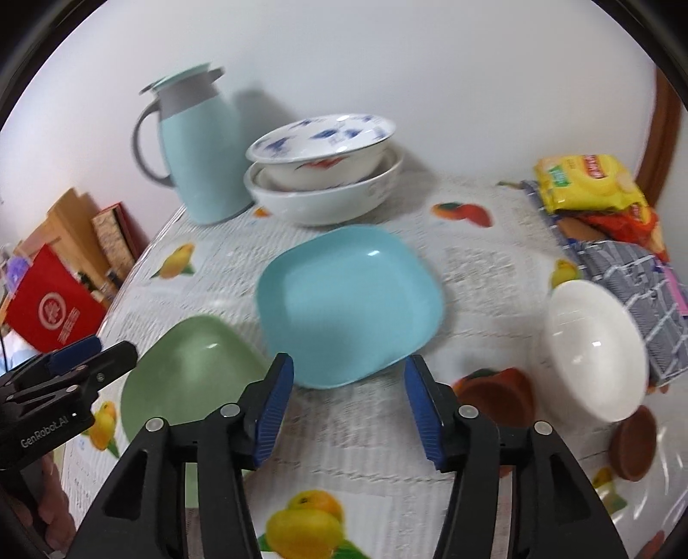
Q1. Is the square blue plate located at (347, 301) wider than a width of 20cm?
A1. no

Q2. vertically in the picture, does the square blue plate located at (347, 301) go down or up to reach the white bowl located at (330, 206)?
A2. up

